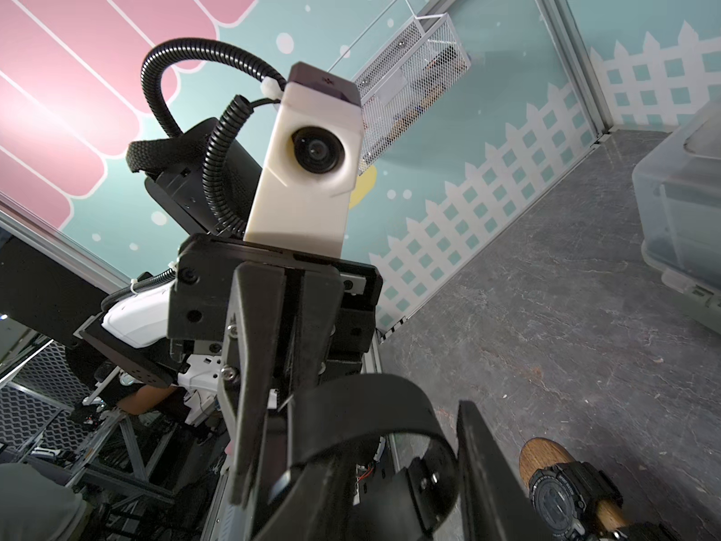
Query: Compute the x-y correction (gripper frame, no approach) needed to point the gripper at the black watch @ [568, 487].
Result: 137 millimeters to the right / 179 millimeters down
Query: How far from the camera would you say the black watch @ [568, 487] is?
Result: 249 millimeters
